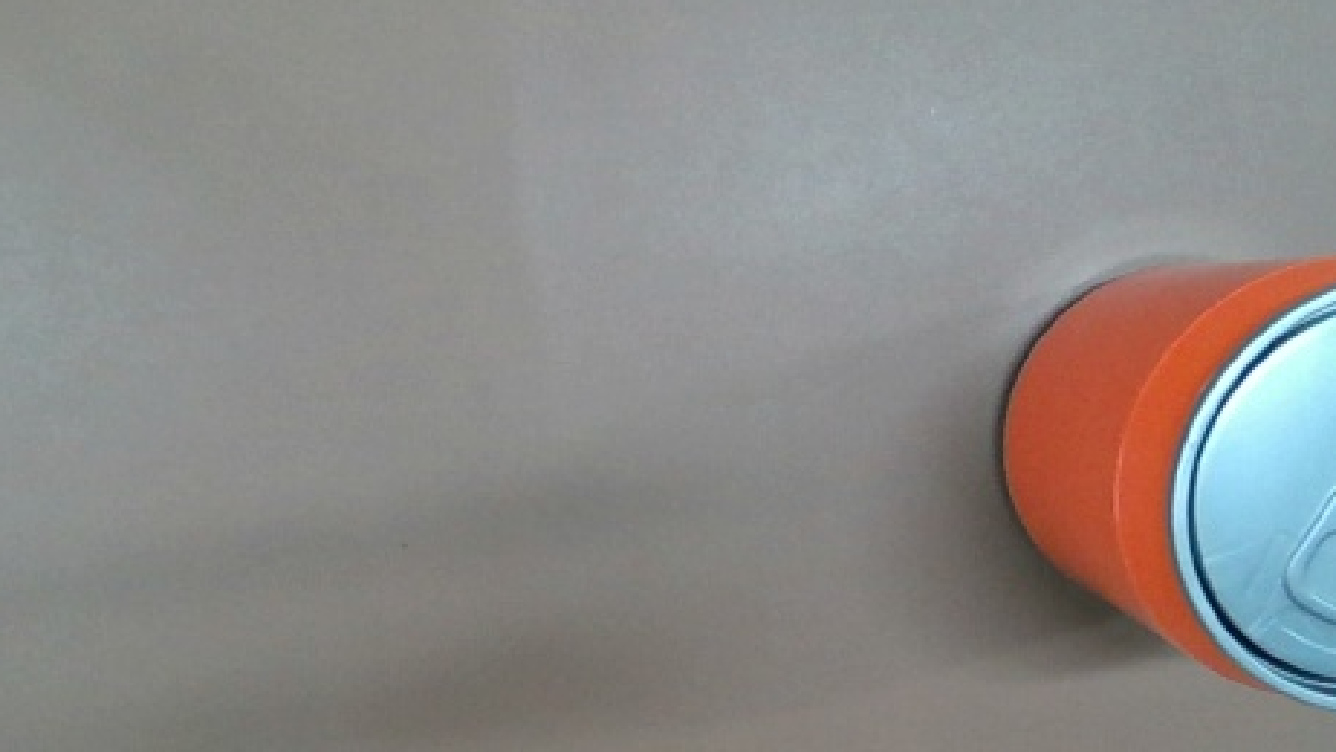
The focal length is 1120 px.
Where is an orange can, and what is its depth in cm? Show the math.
Location: (1296, 461)
Edges: (1283, 261), (1283, 689)
Size in pixels = 689 - 261 = 428 px
True size ≈ 16.7 cm
Distance from the camera = focal length × true size / size in pixels = 1120 × 16.7 / 428 = 43.7 cm
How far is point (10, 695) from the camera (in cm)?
66.9
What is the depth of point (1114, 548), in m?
0.471
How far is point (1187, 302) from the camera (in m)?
0.471
